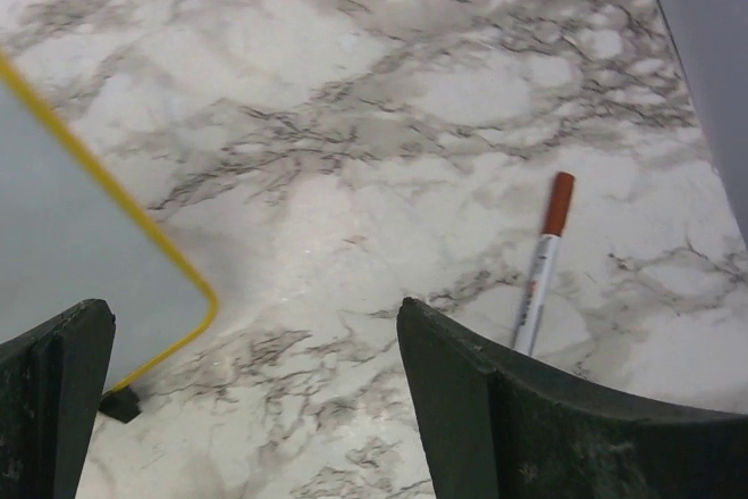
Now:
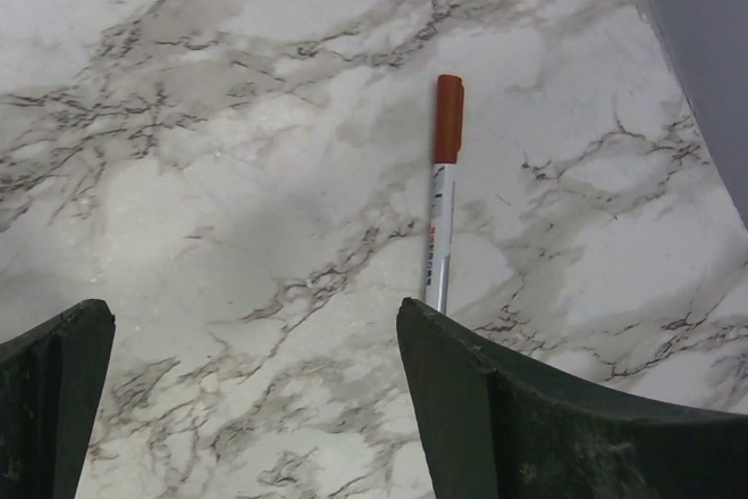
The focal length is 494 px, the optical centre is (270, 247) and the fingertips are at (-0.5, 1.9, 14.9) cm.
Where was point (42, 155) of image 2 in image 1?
[256, 153]
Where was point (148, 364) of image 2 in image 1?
[286, 330]
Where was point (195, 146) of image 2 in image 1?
[368, 176]
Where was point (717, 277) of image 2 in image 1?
out of view
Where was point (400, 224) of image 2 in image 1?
[507, 273]
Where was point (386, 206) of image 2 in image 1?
[499, 257]
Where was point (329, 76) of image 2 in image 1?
[476, 154]
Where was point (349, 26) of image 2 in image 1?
[497, 124]
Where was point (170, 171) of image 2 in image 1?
[345, 188]
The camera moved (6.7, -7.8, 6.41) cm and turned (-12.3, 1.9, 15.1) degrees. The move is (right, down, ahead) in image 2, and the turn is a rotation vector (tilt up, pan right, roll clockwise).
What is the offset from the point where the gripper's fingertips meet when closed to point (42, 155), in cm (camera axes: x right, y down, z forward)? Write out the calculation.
In image 1: (256, 153)
Lens distortion: small
Without the rotation = (256, 153) rotated by (12.3, -1.9, -15.1) degrees = (198, 47)
Parallax in x = 198 - 42 = 156 px
Pixels from centre = 198 - 270 = -72 px
Depth = (focal length * move right - pixels from centre * move ahead) / parallax = (494 * 6.7 - (-72) * 6.41) / 156 = (3309.8 - (-461.52)) / 156 = 3771.32 / 156 = 24.2 cm
Right of the camera: about -11.3 cm
Down from the camera: about -4.6 cm
From the fingertips = (right, down, depth) - fingertips = (-11.3, -4.6, 24.2) - (-0.5, 1.9, 14.9) = (-10.8, -6.5, 9.3) cm
If I closed now, would that point be between the fingertips? no
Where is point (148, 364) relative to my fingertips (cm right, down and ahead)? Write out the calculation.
In image 1: (286, 330)
Lens distortion: small
Without the rotation = (286, 330) rotated by (12.3, -1.9, -15.1) degrees = (277, 220)
Parallax in y = 220 - 364 = -144 px
Pixels from centre = 220 - 247 = -27 px
Depth = (focal length * move down - pixels from centre * move ahead) / parallax = (494 * (-7.8) - (-27) * 6.41) / (-144) = (-3853.2 - (-173.07)) / (-144) = -3680.13 / (-144) = 25.6 cm
Right of the camera = (x - centre x) * depth / focal length = (148 - 270) * 25.6 / 494 = -6.3 cm
Down from the camera = (y - centre y) * depth / focal length = (364 - 247) * 25.6 / 494 = 6.1 cm
From the fingertips = (right, down, depth) - fingertips = (-6.3, 6.1, 25.6) - (-0.5, 1.9, 14.9) = (-5.8, 4.2, 10.7) cm
If I closed now, would that point be between the fingertips? no
